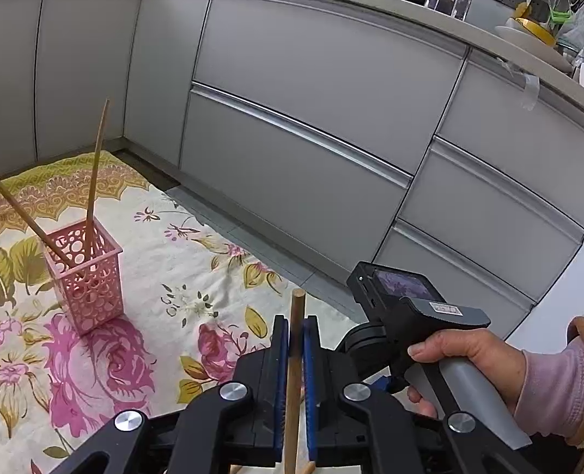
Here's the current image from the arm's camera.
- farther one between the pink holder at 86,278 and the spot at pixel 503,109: The spot at pixel 503,109
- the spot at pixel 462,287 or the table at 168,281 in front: The table at 168,281
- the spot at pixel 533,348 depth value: 60cm
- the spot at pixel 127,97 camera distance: 115cm
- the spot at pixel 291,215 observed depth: 95cm
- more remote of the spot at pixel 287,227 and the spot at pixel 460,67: The spot at pixel 287,227
